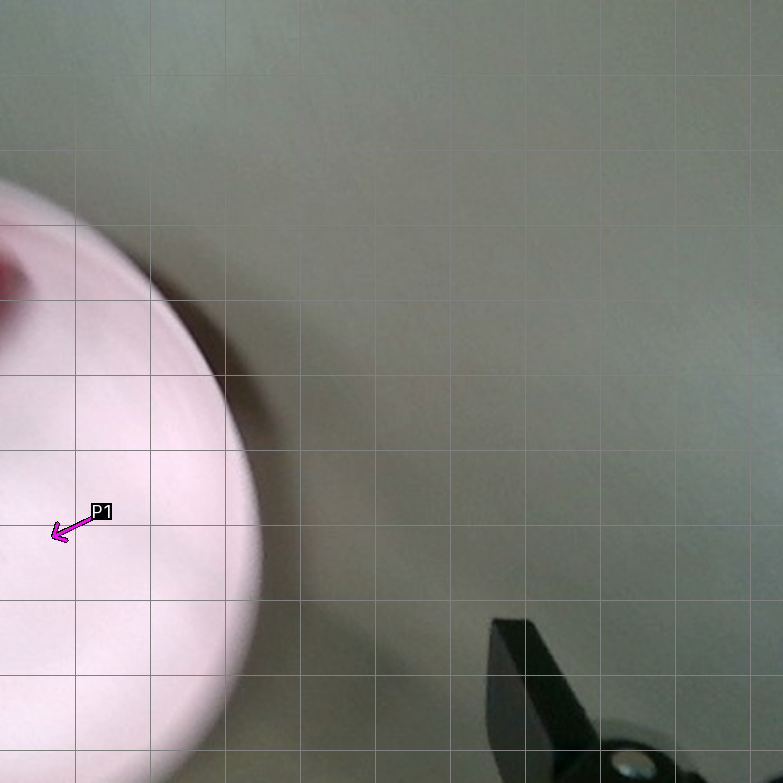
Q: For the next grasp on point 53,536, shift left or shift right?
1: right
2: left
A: 2: left
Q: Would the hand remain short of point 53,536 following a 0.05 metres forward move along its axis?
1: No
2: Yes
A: 2: Yes
